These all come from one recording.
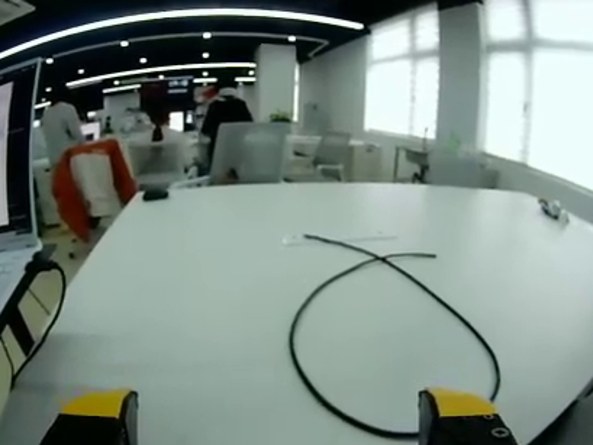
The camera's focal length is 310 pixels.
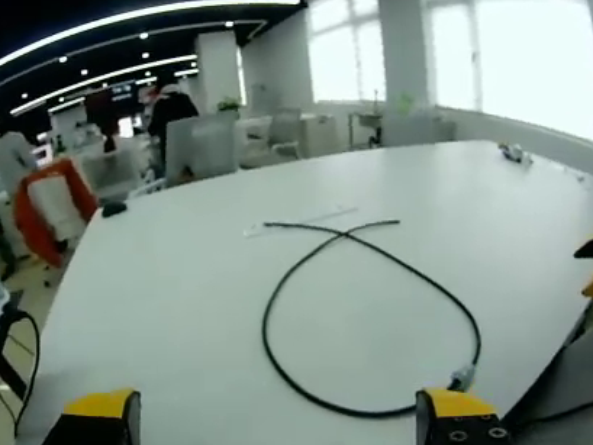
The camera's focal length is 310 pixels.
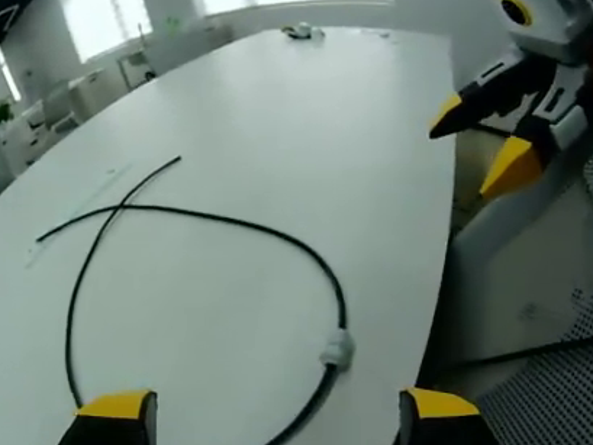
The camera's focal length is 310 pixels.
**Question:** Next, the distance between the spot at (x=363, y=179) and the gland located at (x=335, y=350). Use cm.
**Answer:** About 25 cm

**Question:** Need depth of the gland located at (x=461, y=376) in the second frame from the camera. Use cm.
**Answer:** About 27 cm

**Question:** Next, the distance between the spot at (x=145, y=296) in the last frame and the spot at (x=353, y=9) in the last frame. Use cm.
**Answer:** About 224 cm

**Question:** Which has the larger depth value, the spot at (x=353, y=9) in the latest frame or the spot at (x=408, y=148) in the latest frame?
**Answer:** The spot at (x=353, y=9) in the latest frame

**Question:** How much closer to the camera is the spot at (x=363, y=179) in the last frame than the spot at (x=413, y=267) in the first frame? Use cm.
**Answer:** 19 cm

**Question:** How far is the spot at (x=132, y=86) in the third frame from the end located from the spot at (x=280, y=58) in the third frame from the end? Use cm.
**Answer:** About 290 cm

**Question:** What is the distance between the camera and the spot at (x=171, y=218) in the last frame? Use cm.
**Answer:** About 40 cm

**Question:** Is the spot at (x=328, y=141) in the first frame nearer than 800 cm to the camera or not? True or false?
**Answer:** True

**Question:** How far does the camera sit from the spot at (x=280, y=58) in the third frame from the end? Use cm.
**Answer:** About 528 cm

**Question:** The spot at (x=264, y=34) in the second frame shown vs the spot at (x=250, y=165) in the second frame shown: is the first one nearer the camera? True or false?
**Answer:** False

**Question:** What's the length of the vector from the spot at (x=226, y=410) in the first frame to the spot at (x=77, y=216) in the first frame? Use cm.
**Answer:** About 229 cm

